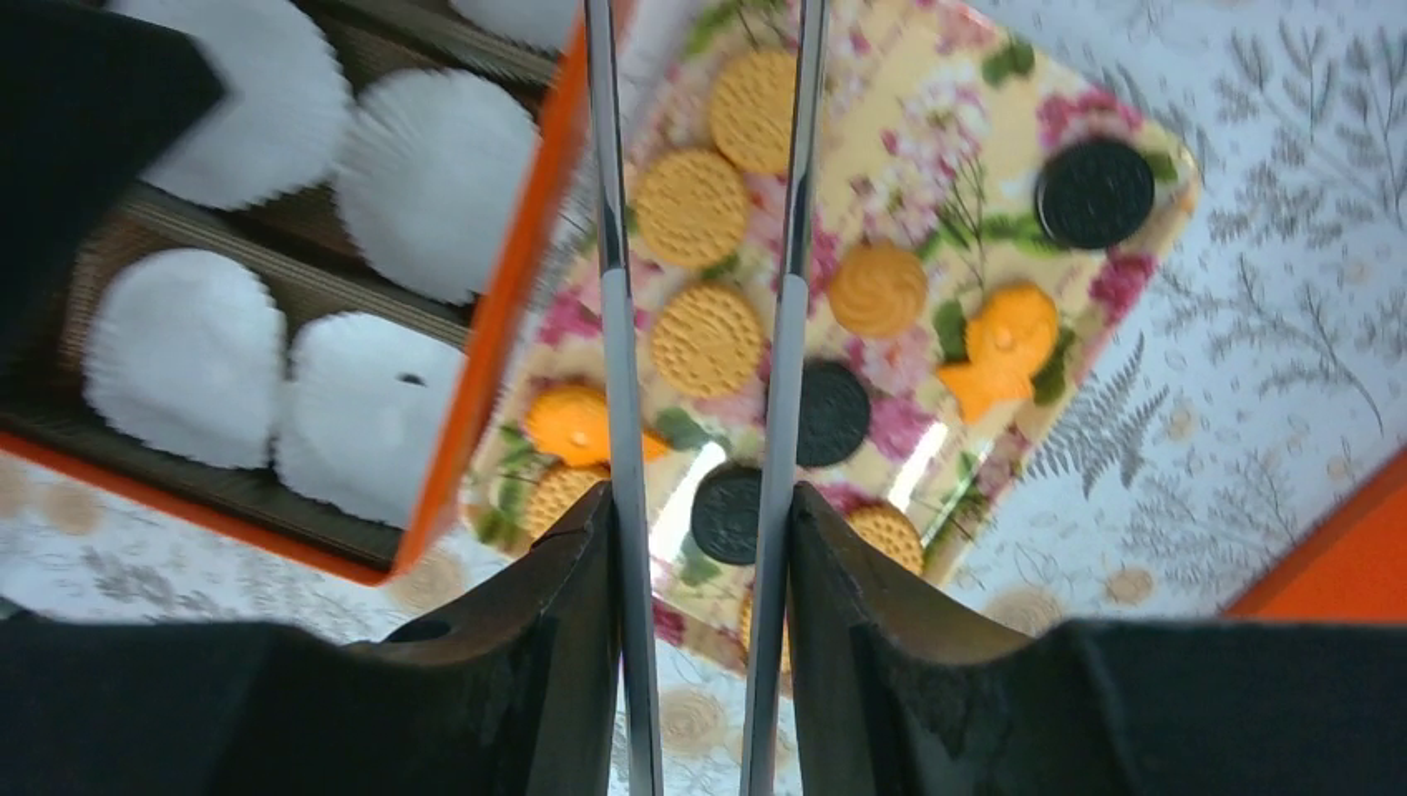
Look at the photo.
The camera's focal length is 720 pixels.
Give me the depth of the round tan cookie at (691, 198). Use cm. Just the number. 29.5
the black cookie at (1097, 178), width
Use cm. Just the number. 4.7
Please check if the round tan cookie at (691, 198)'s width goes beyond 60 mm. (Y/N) N
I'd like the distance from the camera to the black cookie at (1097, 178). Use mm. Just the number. 290
